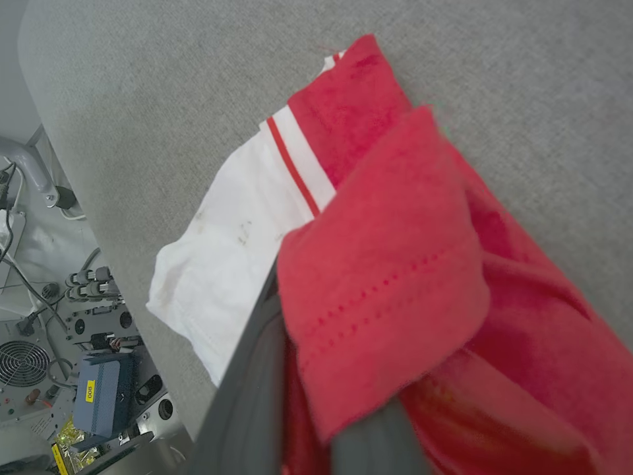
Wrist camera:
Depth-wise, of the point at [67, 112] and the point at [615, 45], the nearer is the point at [615, 45].
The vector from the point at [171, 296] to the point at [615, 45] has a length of 245 mm.
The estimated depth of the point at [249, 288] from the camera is 157 mm.
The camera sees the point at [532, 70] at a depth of 146 mm.
